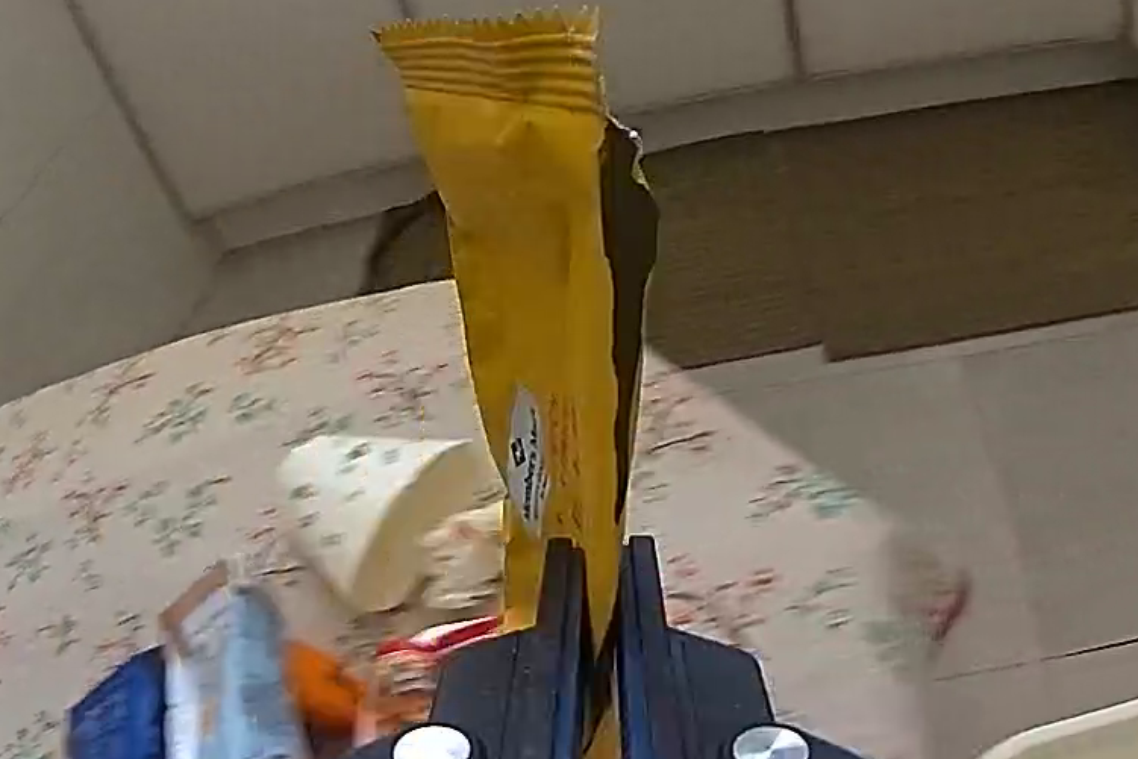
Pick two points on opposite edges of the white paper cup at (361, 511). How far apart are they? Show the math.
True size: about 7.7 cm
Endpoints: (311, 562), (434, 439)
Apparent size = sqrt((434 - 311)^2 + (562 - 439)^2) = 174 px
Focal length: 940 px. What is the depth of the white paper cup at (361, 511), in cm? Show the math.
Distance from the camera = focal length * true size / apparent size = 940 * 7.7 / 174 = 41.6 cm
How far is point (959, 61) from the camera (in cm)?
97.3
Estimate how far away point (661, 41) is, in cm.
96.7
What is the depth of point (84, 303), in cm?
92.8
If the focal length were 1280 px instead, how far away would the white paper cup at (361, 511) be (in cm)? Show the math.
Distance from the camera = focal length * true size / apparent size = 1280 * 7.7 / 174 = 56.6 cm
